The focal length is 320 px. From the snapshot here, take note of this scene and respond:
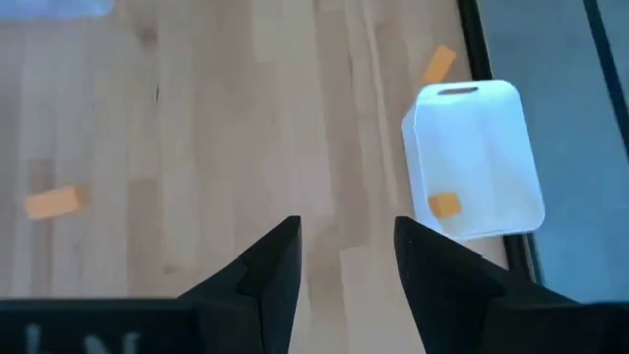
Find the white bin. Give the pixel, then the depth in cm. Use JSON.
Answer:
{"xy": [477, 162], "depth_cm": 48.3}

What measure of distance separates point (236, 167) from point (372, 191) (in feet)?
0.653

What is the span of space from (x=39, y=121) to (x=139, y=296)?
279mm

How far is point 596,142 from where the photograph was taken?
1460mm

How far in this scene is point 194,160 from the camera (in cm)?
44.7

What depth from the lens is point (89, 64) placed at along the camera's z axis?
455mm

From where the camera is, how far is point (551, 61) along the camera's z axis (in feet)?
4.900

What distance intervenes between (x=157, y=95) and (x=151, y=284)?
26.2 cm

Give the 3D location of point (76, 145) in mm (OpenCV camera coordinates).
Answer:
(-329, -44, 436)

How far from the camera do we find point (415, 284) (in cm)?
8.7

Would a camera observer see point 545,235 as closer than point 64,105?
No

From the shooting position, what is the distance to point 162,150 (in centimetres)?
44.5

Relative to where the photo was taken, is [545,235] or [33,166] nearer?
[33,166]

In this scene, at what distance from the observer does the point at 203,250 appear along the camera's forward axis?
43.1 cm

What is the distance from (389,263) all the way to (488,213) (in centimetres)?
16.6

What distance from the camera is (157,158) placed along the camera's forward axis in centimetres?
44.3

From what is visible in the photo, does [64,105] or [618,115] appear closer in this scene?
[64,105]

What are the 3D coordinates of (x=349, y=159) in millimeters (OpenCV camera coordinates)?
(52, -25, 468)
